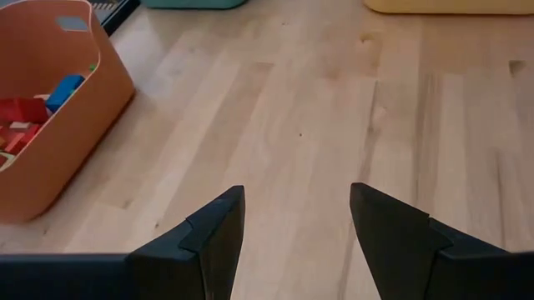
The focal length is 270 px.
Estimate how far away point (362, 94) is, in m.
0.323
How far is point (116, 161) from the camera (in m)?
0.337
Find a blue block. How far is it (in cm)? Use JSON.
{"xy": [73, 80], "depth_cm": 39.7}
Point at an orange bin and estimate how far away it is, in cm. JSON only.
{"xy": [48, 52], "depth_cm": 40.8}
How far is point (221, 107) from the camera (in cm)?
35.4
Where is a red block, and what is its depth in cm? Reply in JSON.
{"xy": [21, 109], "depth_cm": 35.2}
